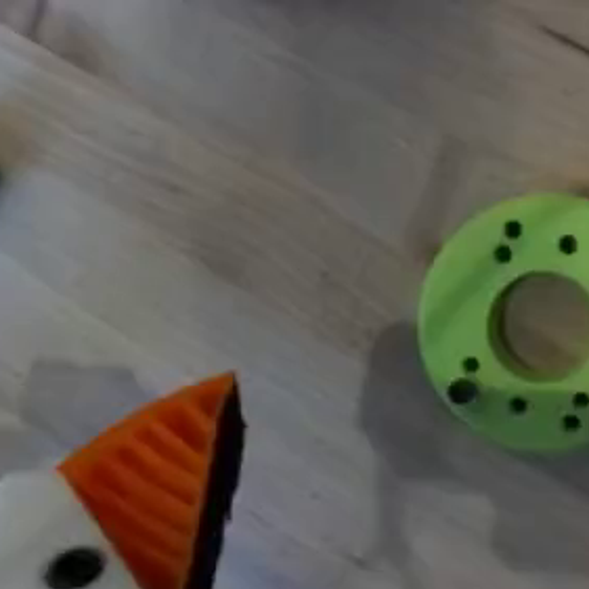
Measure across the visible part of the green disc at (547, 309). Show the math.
Actual size ≈ 8.6 cm
Edges: (547, 195), (547, 451)
Size in pixels = 451 − 195 = 256 px
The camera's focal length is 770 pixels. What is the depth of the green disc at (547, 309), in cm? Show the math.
Distance = focal length × actual size ÷ size in pixels = 770 × 8.6 ÷ 256 = 25.9 cm
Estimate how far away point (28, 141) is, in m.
0.33
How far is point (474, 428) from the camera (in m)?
0.27
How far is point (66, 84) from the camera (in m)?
0.32
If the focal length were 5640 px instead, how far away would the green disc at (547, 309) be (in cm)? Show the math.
Distance = focal length × actual size ÷ size in pixels = 5640 × 8.6 ÷ 256 = 189.5 cm
